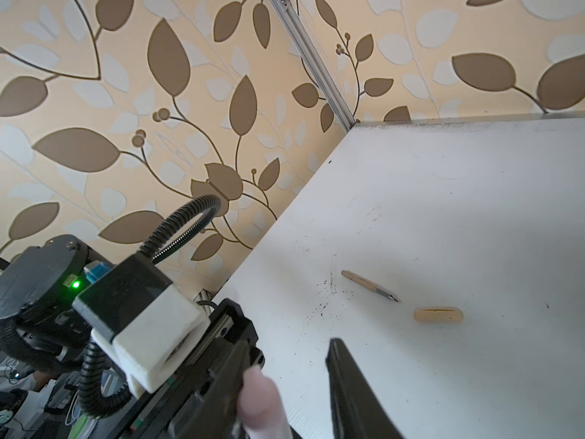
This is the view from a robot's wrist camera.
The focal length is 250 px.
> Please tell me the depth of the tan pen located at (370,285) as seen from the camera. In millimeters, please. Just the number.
431
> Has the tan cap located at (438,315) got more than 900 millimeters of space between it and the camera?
No.
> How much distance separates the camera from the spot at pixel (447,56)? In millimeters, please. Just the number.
488
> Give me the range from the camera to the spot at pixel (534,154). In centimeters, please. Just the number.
39.7
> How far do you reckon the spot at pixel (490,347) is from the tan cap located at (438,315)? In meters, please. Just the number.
0.059
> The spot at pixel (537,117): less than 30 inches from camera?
Yes.
